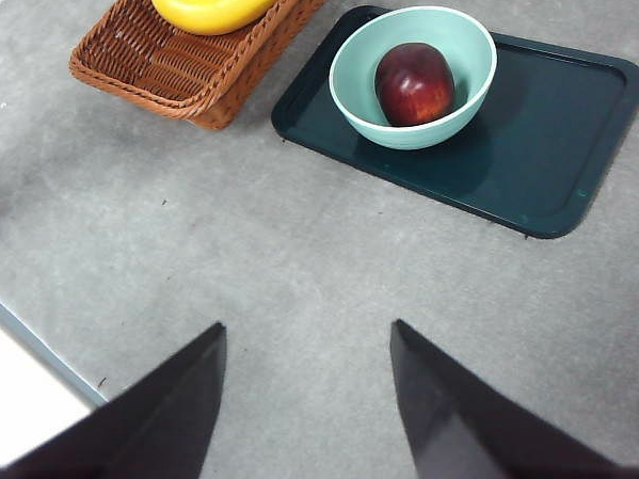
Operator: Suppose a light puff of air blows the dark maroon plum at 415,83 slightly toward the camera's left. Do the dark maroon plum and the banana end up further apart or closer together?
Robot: closer together
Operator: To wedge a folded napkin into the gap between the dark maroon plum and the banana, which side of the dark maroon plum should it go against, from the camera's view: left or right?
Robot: left
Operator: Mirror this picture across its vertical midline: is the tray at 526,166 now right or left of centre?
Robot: left
